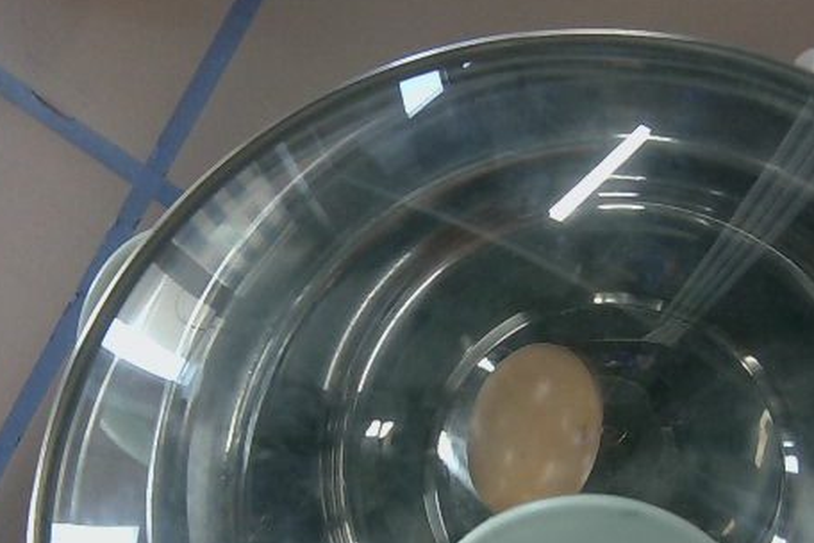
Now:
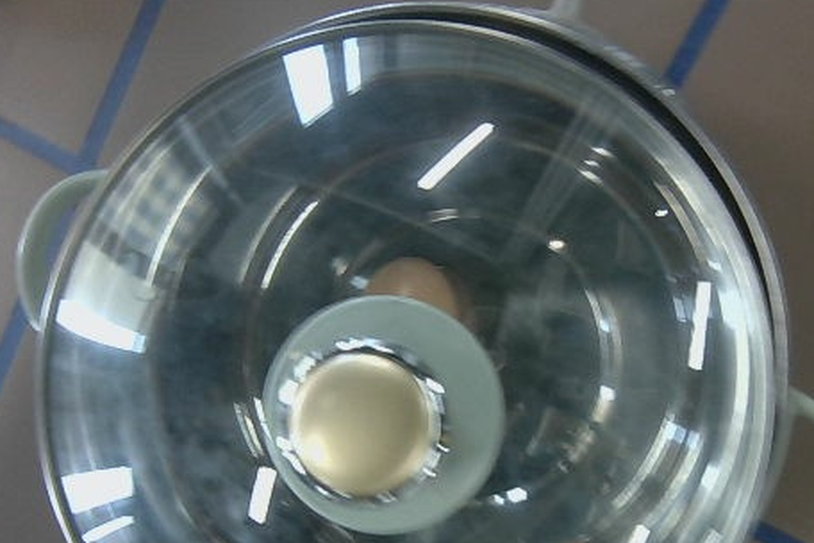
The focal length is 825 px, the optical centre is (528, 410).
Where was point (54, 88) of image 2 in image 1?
[124, 81]
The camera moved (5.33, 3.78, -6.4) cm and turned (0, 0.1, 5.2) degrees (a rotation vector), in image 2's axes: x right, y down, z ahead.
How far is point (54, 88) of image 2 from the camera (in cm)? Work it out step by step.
Match in image 1: (124, 81)
Lens distortion: small
Corrected for the turn = (124, 81) rotated by (0, -0.1, -5.2) degrees = (94, 119)
Parallax in x = 94 − 54 = 40 px
Pixels from centre = 94 − 528 = -434 px
Depth = (focal length × move right − pixels from centre × move ahead) / parallax = (825 × 5.33 − (-434) × (-6.4)) / 40 = (4397.25 − 2777.6) / 40 = 1619.65 / 40 = 40.5 cm
